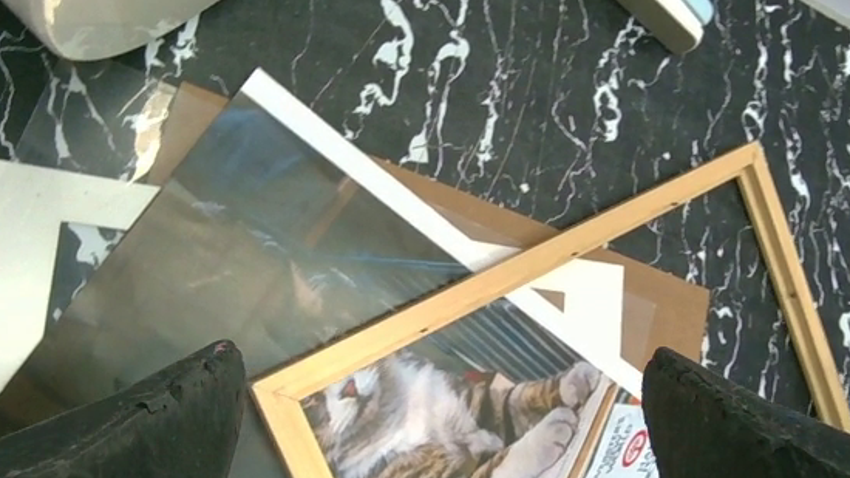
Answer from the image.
Distance from the claw tips to the wood strip seen at (367, 345) is estimated at 9.5 inches.
